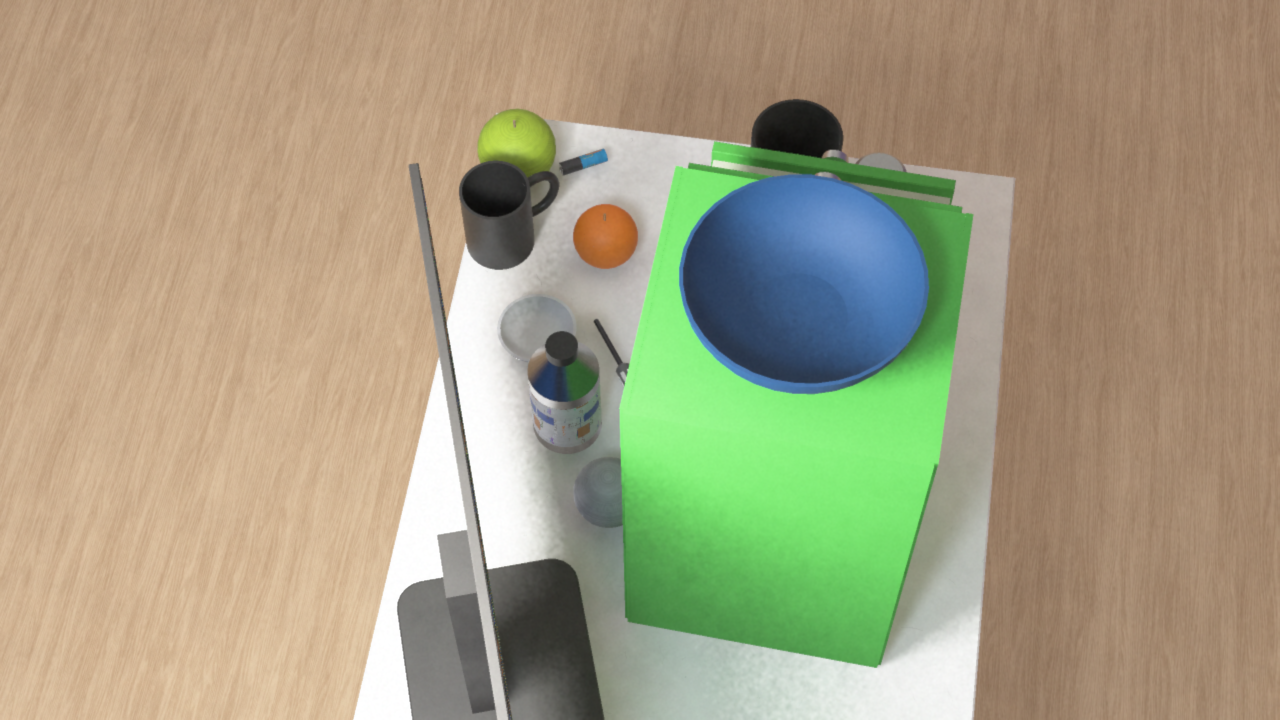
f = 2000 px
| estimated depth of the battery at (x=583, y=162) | 208 cm |
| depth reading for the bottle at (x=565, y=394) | 183 cm |
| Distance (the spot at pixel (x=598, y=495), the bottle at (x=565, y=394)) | 10 cm |
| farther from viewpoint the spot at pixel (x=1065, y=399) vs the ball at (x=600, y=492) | the spot at pixel (x=1065, y=399) |
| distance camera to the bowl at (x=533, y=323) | 200 cm |
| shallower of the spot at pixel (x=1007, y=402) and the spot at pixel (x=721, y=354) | the spot at pixel (x=721, y=354) |
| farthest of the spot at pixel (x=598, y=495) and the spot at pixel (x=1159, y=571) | the spot at pixel (x=1159, y=571) |
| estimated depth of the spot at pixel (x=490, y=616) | 135 cm |
